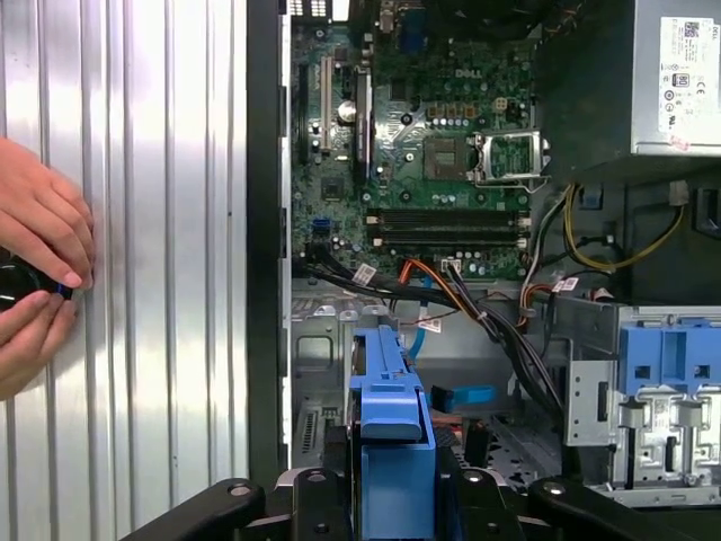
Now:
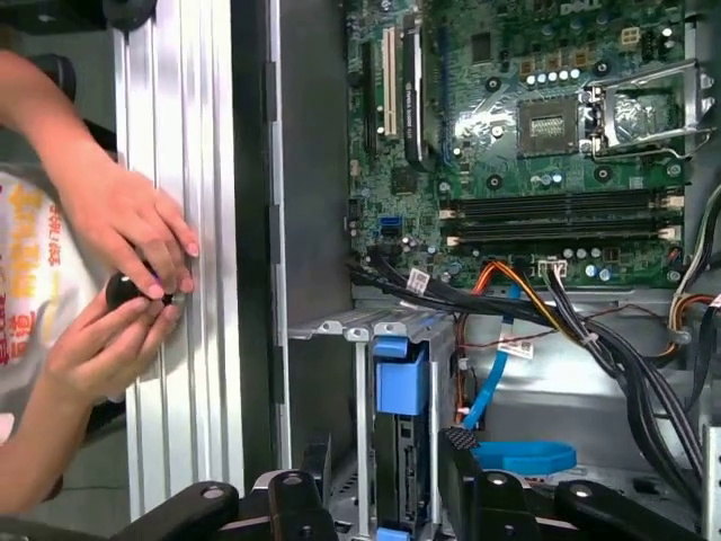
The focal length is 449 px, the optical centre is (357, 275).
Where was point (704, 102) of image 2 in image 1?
[544, 158]
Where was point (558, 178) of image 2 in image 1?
[452, 198]
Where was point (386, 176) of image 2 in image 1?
[317, 183]
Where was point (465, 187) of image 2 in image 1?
[383, 199]
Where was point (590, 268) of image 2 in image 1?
[473, 266]
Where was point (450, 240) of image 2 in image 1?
[376, 241]
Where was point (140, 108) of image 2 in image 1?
[20, 76]
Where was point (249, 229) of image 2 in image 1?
[261, 227]
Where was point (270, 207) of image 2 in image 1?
[280, 210]
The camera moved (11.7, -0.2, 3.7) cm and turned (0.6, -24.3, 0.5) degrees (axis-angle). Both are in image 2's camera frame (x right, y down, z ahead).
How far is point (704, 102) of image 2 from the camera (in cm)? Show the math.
Match in image 1: (544, 158)
Lens distortion: small
Corrected for the turn = (544, 158) rotated by (-0.6, 24.3, -0.5) degrees = (834, 120)
Disparity in x = 834 - 704 = 130 px
Pixels from centre = 834 - 357 = 477 px
Depth = (focal length * move right - pixels from centre * move ahead) / disparity = (449 * 11.7 - 477 * 3.7) / 130 = (5253.3 - 1764.9) / 130 = 3488.4 / 130 = 26.8 cm
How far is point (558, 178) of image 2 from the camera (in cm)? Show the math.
Match in image 1: (452, 198)
Lens distortion: small
Corrected for the turn = (452, 198) rotated by (-0.6, 24.3, -0.5) degrees = (685, 185)
Disparity in x = 685 - 558 = 127 px
Pixels from centre = 685 - 357 = 328 px
Depth = (focal length * move right - pixels from centre * move ahead) / disparity = (449 * 11.7 - 328 * 3.7) / 127 = (5253.3 - 1213.6) / 127 = 4039.7 / 127 = 31.8 cm
